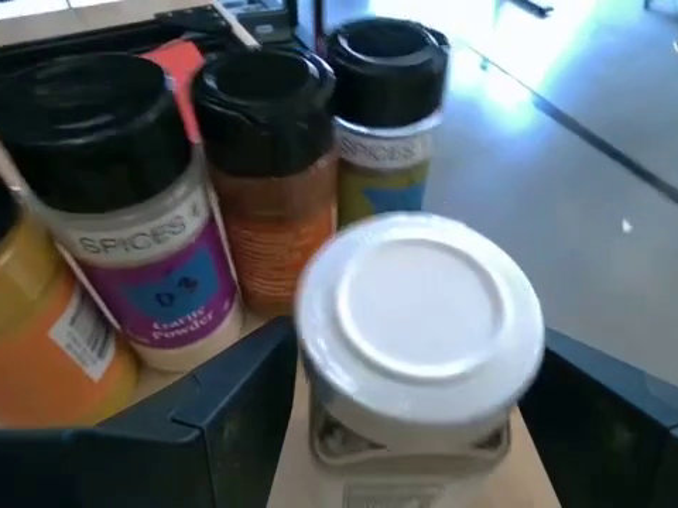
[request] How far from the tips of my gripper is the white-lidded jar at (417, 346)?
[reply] 33 mm.
